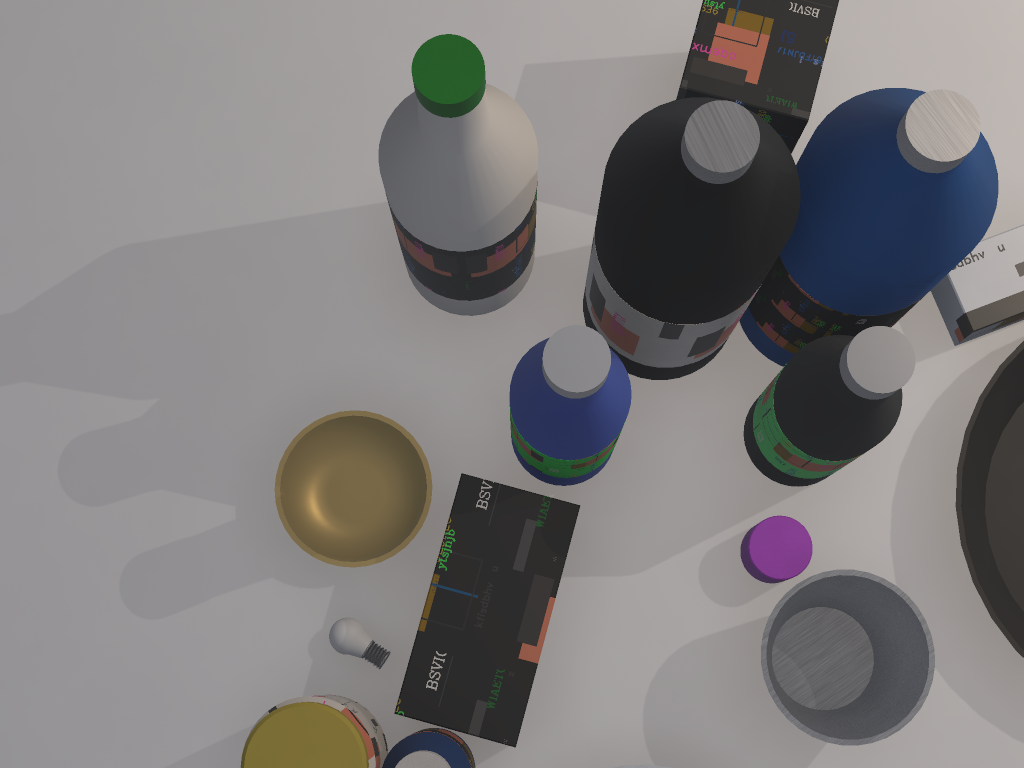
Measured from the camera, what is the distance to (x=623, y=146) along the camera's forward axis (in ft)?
2.450

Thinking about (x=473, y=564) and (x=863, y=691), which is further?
(x=863, y=691)

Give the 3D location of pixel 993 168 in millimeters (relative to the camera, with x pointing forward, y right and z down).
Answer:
(746, 212, -95)

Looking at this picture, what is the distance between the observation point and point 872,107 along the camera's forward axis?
732mm

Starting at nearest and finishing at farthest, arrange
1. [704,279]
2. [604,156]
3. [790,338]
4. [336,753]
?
[704,279], [336,753], [790,338], [604,156]

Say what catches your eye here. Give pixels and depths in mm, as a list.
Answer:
- bowl (353, 488): 960 mm
- bulb (356, 642): 931 mm

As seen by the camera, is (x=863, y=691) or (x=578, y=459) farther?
(x=863, y=691)

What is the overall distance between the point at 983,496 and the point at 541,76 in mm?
353

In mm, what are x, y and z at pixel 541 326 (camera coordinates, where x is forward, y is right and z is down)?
(979, 17, -33)

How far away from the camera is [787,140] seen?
90.7 centimetres

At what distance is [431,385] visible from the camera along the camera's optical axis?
97.4 centimetres

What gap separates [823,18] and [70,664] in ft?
1.771

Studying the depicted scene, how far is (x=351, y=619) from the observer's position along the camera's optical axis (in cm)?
93.7

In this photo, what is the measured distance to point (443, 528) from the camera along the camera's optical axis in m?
0.960

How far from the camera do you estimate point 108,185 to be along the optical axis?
995 millimetres

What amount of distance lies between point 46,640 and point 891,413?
1.579ft

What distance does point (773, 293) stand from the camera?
872 millimetres

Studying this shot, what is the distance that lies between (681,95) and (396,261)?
0.202m
